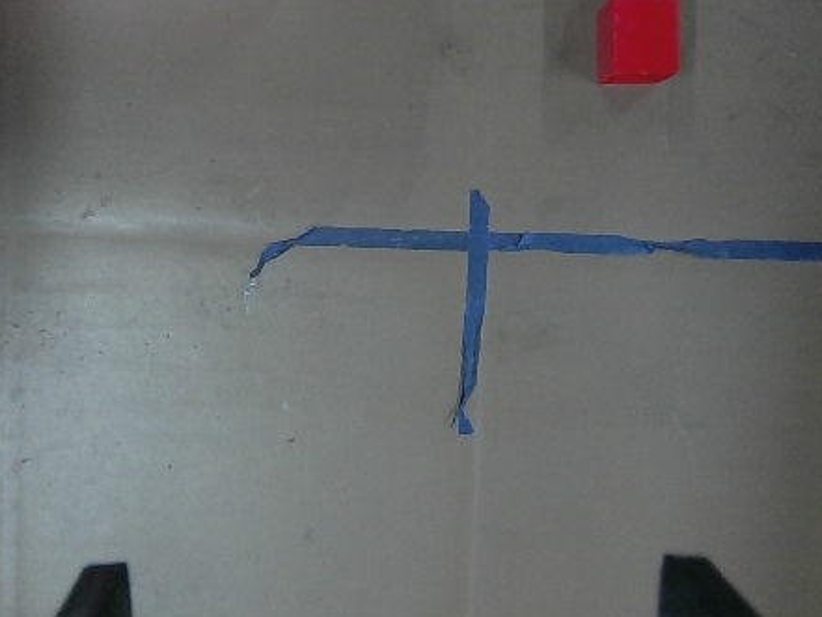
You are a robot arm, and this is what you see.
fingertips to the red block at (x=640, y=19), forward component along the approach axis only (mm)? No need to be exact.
263 millimeters forward.

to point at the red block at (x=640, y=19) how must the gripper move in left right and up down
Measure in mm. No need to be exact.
Needs 134 millimeters right and 145 millimeters up to point at the red block at (x=640, y=19).

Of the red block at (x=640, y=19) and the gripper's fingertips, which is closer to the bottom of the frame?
The gripper's fingertips are closer to the bottom edge than the red block at (x=640, y=19).

